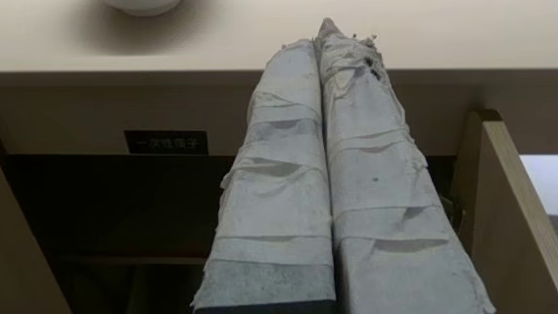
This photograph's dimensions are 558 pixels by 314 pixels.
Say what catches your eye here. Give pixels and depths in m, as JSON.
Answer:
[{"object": "cabinet", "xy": [97, 225], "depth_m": 0.828}]

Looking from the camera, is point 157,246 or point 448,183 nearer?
point 448,183

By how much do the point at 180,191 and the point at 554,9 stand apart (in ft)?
1.808

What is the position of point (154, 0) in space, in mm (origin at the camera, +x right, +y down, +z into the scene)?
(-95, -118, 466)

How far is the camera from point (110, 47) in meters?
0.471

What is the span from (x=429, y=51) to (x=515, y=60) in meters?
0.062

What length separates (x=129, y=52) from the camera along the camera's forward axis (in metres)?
0.467

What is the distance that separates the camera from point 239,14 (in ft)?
1.634

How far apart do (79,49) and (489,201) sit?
0.328 meters

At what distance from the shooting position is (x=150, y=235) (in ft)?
2.768

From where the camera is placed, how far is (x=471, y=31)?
478mm

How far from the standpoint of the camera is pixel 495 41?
0.470m

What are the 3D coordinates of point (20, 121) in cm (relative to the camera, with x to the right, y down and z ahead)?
(-20.9, -2.8, 50.2)

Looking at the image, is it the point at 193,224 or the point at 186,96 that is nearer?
the point at 186,96

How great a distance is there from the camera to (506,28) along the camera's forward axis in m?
0.479

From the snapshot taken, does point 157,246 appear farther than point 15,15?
Yes

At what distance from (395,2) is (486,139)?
0.434 ft

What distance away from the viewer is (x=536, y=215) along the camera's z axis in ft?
1.383
